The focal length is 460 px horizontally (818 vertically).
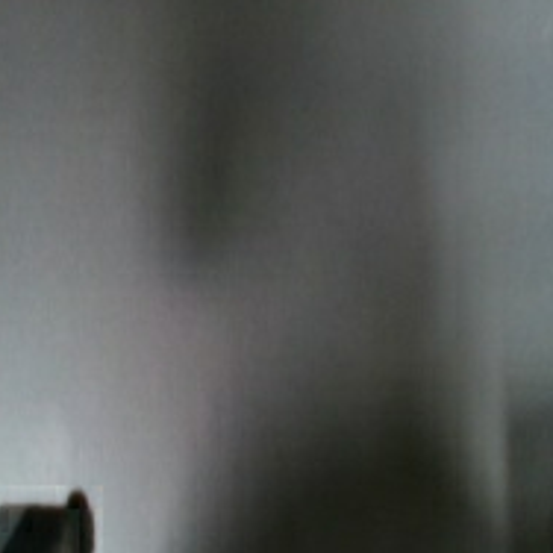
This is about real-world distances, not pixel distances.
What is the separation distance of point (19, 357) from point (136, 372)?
2.5 cm

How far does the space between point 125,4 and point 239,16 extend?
23mm

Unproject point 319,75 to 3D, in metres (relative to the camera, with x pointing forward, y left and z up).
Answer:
(0.097, -0.009, 0.024)

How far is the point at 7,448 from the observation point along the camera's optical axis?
11.0 centimetres

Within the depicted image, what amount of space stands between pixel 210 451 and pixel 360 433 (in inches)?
1.42

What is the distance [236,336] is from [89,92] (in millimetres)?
42

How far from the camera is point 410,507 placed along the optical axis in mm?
115

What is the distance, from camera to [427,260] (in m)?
0.104

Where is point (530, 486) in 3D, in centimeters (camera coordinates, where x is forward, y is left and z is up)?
(11.5, -6.4, -3.0)

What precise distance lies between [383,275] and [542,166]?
37 millimetres

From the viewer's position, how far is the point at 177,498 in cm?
11.3

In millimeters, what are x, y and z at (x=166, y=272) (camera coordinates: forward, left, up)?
(103, 24, 1)

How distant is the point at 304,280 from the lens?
10.5 cm

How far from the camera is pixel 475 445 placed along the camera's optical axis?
11.3cm

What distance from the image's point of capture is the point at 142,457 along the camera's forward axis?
11.1cm

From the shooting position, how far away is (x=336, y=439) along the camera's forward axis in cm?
11.1

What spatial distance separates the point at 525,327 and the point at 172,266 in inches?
3.23

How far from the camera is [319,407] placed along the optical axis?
11.0cm
